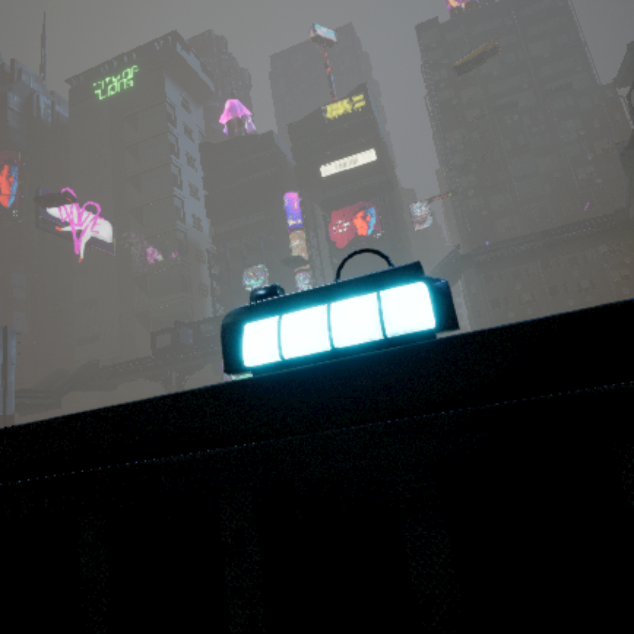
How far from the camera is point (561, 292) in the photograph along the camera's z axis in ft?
160

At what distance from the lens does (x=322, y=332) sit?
2.49 metres

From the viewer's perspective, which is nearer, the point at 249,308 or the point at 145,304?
the point at 249,308

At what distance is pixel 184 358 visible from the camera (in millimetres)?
52812

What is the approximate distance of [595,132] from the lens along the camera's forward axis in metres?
51.4

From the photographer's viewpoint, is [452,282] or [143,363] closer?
[452,282]

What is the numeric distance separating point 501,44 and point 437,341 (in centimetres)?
6971

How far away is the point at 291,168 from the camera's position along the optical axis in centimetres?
7018

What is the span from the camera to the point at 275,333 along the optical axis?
2.59 m

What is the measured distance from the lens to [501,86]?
5725 centimetres

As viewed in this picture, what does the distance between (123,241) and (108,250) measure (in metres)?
2.72

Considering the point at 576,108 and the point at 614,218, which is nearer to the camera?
the point at 614,218

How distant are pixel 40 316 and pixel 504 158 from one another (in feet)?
251

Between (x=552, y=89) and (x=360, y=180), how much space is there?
24515mm

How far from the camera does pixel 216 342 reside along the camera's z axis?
169ft

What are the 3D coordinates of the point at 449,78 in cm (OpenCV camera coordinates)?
(1651, -2981, 5713)

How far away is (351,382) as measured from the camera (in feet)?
8.02

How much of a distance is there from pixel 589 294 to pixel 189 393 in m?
55.4

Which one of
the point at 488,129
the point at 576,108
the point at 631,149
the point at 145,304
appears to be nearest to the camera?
the point at 631,149

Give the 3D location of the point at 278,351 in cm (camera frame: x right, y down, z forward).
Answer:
(-21, 18, 255)

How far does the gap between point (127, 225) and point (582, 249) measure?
66.4 m

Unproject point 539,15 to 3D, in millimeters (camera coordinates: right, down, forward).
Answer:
(27523, -37253, 56070)

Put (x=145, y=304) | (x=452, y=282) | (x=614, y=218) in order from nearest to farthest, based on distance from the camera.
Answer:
(x=614, y=218)
(x=452, y=282)
(x=145, y=304)
